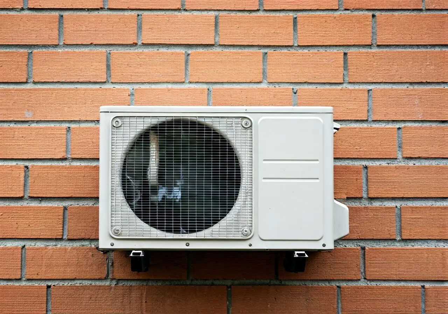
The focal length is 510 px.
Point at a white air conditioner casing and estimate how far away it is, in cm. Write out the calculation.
Position in the image: (259, 174)
Edges: (101, 177), (332, 181)
Size in pixels = sqrt((332 - 101)^2 + (181 - 177)^2) = 231 px
Actual size: about 70.2 cm
Distance = focal length * actual size / size in pixels = 510 * 70.2 / 231 = 155.0 cm
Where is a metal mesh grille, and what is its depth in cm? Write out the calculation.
Position in the image: (182, 177)
Edges: (112, 174), (252, 179)
Size in pixels = sqrt((252 - 112)^2 + (179 - 174)^2) = 140 px
Actual size: about 42.3 cm
Distance = focal length * actual size / size in pixels = 510 * 42.3 / 140 = 154.1 cm
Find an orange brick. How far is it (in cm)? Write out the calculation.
Position in the image: (328, 265)
Edges: (278, 272), (360, 260)
Size in pixels = sqrt((360 - 278)^2 + (272 - 260)^2) = 83 px
Actual size: about 29.0 cm
Distance = focal length * actual size / size in pixels = 510 * 29.0 / 83 = 178.2 cm
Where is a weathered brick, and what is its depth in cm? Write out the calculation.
Position in the image: (65, 263)
Edges: (27, 262), (105, 263)
Size in pixels = sqrt((105 - 27)^2 + (263 - 262)^2) = 78 px
Actual size: about 27.4 cm
Distance = focal length * actual size / size in pixels = 510 * 27.4 / 78 = 179.2 cm
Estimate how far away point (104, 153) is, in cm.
153.8
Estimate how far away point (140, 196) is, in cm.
153.5
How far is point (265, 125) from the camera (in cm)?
154.3
